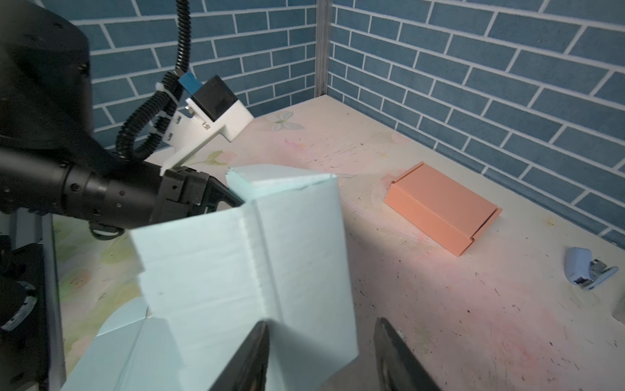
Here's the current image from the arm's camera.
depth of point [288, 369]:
0.101 m
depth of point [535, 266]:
0.348 m
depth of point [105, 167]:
0.164 m
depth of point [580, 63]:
0.351 m
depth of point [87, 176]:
0.160 m
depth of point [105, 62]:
0.422 m
